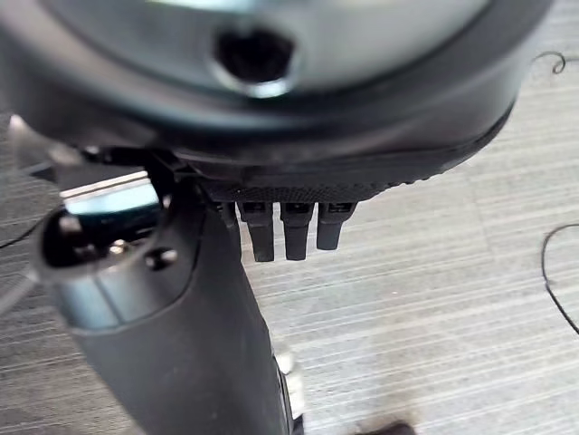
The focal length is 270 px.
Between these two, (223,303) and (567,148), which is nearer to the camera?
(223,303)

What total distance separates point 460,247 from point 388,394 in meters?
0.340

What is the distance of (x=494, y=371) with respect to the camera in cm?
55.2

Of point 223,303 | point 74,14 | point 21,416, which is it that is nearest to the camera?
point 74,14

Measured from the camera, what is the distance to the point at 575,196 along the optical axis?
61.8 centimetres

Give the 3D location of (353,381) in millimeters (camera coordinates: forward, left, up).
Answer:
(545, -129, -310)

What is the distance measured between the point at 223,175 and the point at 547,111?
89.8cm

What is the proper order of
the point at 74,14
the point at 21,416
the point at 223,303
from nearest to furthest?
the point at 74,14 → the point at 223,303 → the point at 21,416

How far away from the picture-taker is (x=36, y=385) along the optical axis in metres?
0.520

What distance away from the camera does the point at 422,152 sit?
71mm

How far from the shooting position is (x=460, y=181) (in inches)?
24.11

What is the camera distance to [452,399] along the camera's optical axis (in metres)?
0.544

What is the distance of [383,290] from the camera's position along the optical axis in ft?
1.875

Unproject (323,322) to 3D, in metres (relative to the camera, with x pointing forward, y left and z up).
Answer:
(0.558, -0.071, -0.196)

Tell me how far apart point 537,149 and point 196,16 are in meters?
0.850

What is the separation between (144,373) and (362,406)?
61.1 centimetres

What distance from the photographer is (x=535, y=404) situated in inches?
21.47

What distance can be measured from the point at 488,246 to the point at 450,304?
0.509 ft

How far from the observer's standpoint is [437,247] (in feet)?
1.927

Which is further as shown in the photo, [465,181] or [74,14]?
[465,181]

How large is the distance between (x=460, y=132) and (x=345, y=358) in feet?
1.860

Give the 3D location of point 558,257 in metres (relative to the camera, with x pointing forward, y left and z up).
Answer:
(0.593, -0.593, -0.068)

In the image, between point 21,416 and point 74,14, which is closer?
point 74,14
